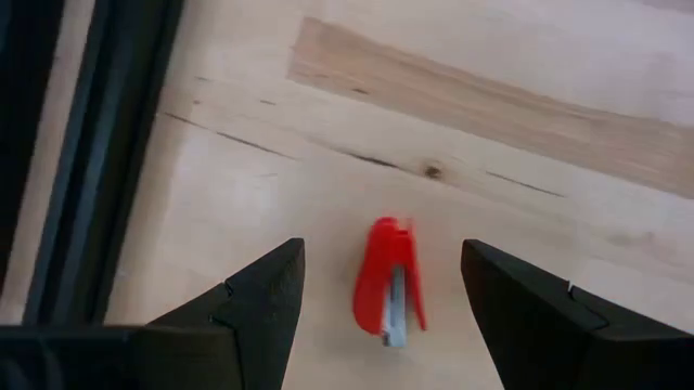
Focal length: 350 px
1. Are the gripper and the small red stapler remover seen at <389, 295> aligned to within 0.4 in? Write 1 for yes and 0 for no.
0
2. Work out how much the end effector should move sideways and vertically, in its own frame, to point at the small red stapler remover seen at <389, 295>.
0.2 in right, then 0.9 in down
